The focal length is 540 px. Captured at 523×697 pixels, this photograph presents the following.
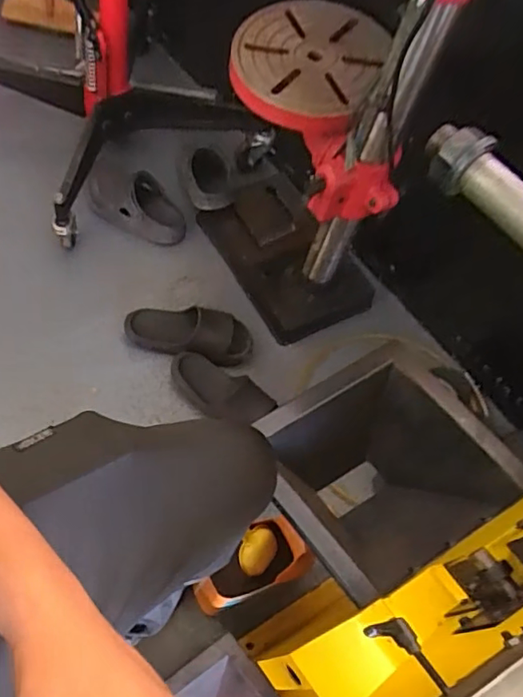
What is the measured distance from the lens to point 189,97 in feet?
4.688

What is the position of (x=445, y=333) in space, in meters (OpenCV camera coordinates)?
(0.359, 0.007, 1.311)

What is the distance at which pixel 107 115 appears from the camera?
1370mm

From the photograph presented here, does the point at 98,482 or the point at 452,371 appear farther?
the point at 452,371

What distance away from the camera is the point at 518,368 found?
4.034 feet

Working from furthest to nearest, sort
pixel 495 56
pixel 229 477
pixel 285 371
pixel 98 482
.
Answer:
pixel 285 371 > pixel 495 56 > pixel 229 477 > pixel 98 482

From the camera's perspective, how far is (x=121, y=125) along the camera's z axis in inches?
54.64

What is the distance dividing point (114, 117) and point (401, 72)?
0.699 metres

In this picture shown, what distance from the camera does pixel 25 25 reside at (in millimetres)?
1650

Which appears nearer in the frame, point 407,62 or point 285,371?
point 407,62

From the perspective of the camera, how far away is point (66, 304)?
4.085ft

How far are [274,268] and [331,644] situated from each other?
33.89 inches

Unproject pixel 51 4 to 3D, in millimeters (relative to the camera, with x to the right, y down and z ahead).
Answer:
(-564, -821, 1585)

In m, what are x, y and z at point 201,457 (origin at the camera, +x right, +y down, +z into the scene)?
(-0.053, 0.097, 0.455)

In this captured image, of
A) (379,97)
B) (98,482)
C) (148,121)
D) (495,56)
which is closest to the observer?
(98,482)

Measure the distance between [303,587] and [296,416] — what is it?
41.1 centimetres

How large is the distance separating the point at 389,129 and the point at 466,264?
0.383 metres

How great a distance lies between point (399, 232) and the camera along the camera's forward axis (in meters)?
1.277

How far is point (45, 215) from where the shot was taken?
55.49 inches

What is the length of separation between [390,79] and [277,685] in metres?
0.869

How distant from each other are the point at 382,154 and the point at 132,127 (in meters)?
0.648

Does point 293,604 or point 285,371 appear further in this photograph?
point 285,371

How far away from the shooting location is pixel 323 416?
0.763m
